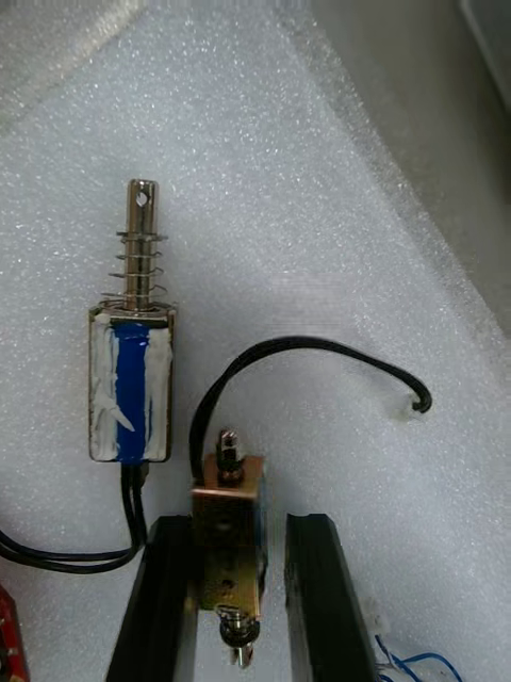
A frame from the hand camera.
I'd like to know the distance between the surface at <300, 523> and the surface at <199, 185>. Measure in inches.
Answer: 3.0 in
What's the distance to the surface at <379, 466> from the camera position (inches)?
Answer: 4.2 in
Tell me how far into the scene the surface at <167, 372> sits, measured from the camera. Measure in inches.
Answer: 3.2 in
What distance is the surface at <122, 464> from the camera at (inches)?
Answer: 3.7 in
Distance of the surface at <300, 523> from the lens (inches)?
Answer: 3.7 in
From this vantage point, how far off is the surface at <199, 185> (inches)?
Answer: 3.3 in
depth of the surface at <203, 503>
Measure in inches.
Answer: 3.5 in
